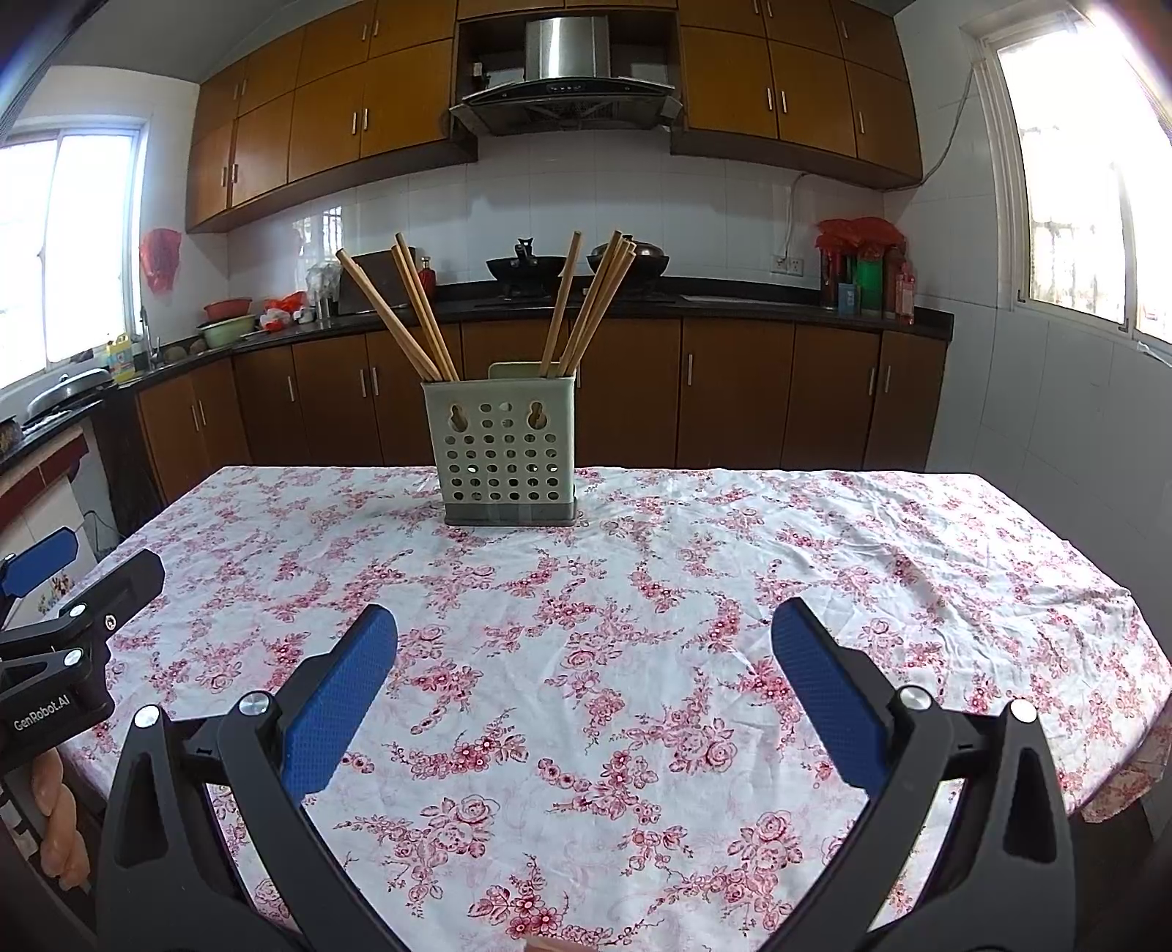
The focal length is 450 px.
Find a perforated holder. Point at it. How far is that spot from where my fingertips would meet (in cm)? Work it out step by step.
Where the fingertips would meet: pixel (589, 600), depth ≈ 12.9 cm
Perforated holder: pixel (502, 434), depth ≈ 38.8 cm
Ahead = object depth - fingertip depth = 38.8 - 12.9 = 25.9 cm
Right of the fingertips ≈ -7.3 cm
Down from the fingertips ≈ -7.2 cm
Total distance = √(ahead² + right² + down²) = √(25.9² + (-7.3)² + (-7.2)²) = 27.9 cm
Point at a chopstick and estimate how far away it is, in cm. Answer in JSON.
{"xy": [409, 345], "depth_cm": 34.0}
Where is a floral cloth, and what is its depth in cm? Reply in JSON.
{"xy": [587, 751], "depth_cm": 20.9}
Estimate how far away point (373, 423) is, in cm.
161.5
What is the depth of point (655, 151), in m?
1.648
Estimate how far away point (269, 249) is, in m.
1.835
